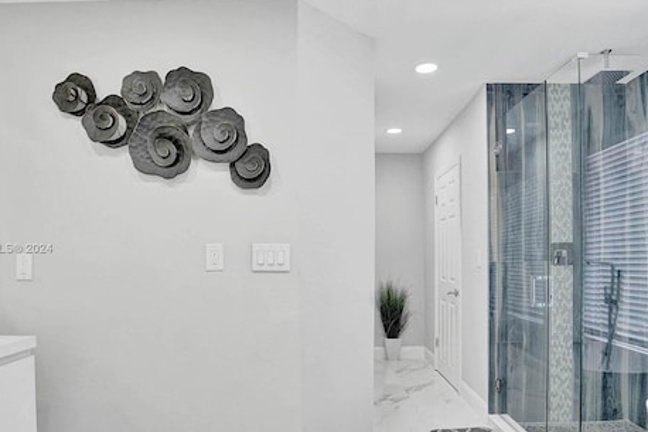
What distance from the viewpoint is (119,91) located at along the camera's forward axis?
239cm

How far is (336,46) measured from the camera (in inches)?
102

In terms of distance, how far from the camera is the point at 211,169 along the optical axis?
7.72 feet

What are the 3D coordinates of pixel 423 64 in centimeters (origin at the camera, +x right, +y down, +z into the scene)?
(60, -91, 315)

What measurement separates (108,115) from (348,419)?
6.09 ft

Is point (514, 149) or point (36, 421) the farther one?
point (514, 149)

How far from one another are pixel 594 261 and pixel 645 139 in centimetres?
63

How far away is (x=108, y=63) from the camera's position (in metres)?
2.41

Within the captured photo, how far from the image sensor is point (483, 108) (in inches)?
141

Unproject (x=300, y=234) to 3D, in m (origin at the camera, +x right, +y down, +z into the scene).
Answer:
(-0.11, 0.09, 2.33)

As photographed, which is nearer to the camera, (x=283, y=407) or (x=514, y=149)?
(x=283, y=407)

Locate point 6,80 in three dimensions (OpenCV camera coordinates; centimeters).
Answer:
(-147, -62, 242)

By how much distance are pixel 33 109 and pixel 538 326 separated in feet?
9.06

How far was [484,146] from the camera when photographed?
3.56 m

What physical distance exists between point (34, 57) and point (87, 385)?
1.54 m

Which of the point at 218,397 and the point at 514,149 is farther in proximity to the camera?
the point at 514,149

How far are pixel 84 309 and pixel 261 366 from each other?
33.7 inches

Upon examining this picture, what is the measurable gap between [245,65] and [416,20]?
2.91ft

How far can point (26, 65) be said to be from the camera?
7.95 ft

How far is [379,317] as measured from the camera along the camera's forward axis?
543cm

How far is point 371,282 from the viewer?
2705 mm
